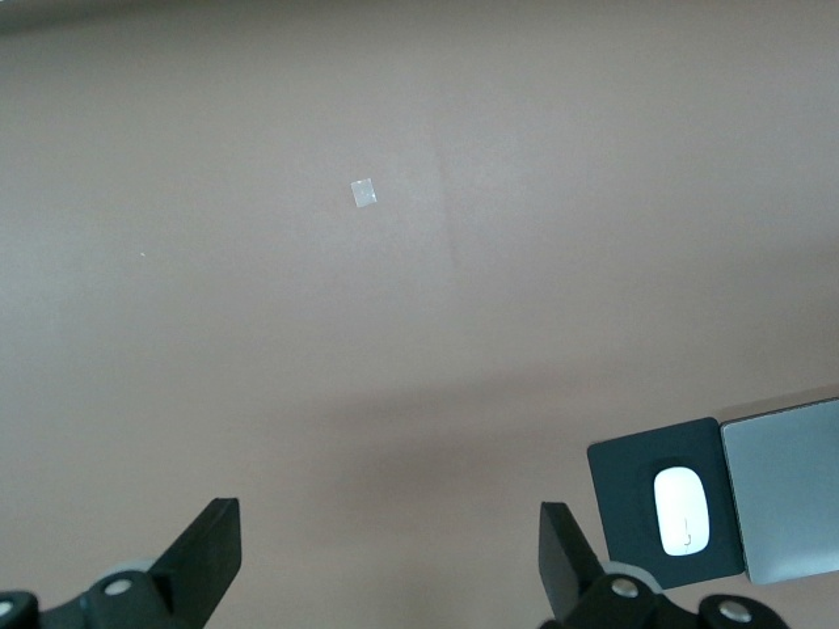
[INFO] depth reading for the mouse: 61.5 cm
[INFO] grip width for the mouse: 5.9 cm
[INFO] object length the mouse: 11.5 cm
